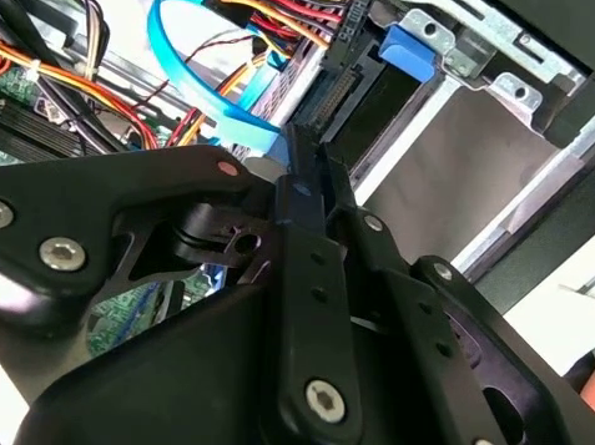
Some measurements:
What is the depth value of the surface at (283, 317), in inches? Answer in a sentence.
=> Looking through the camera, the surface at (283, 317) is about 3.0 in away.
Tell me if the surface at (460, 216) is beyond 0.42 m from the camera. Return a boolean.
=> False
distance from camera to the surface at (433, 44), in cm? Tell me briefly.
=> The surface at (433, 44) sits 14.4 cm from the camera.
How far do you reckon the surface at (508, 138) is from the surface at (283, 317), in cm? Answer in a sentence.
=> The distance separating the surface at (508, 138) and the surface at (283, 317) is roughly 15.8 cm.
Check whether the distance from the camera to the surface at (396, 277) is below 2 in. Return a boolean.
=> False
